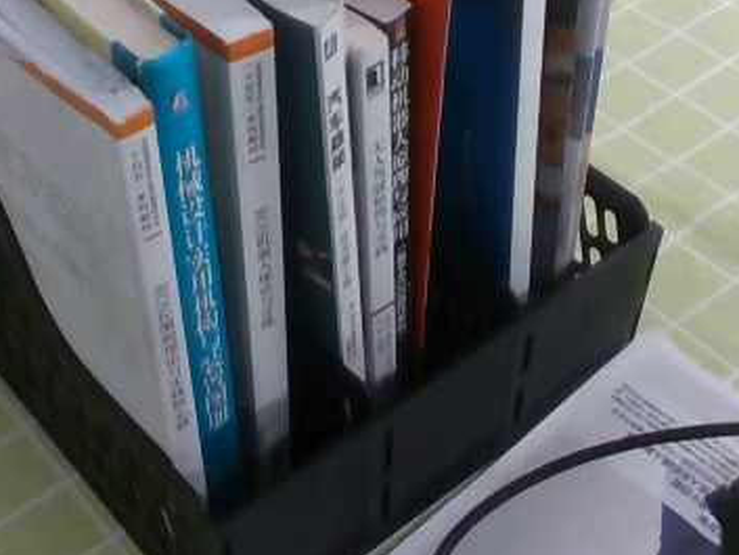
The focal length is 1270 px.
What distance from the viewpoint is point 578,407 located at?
0.61 metres

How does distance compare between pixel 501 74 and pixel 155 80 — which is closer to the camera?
pixel 155 80

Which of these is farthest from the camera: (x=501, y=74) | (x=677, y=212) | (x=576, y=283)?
(x=677, y=212)

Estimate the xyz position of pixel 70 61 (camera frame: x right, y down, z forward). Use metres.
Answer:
(-0.087, -0.063, 0.369)

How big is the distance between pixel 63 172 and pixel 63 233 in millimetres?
39

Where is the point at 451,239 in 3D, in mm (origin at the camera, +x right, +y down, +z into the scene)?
(35, -16, 541)

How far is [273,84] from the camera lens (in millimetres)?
392

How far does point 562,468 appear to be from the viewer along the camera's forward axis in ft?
1.92

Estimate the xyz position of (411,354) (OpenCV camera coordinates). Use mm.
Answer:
(18, 33, 549)

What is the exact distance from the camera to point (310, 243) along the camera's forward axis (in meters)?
0.46

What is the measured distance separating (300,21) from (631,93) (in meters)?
0.43

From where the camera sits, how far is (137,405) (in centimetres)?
47.5

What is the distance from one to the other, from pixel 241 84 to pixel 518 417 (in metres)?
0.26

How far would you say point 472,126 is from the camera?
0.48 m

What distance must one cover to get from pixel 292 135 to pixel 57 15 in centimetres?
8.5

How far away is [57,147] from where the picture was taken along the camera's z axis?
395mm

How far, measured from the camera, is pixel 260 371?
48.9cm

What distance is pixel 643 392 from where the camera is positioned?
0.62m

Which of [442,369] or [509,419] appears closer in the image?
[442,369]

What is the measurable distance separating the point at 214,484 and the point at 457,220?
0.480 ft

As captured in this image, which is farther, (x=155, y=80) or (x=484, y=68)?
(x=484, y=68)

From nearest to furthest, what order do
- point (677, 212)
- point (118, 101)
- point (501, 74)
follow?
point (118, 101) < point (501, 74) < point (677, 212)

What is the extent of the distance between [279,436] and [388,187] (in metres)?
0.12
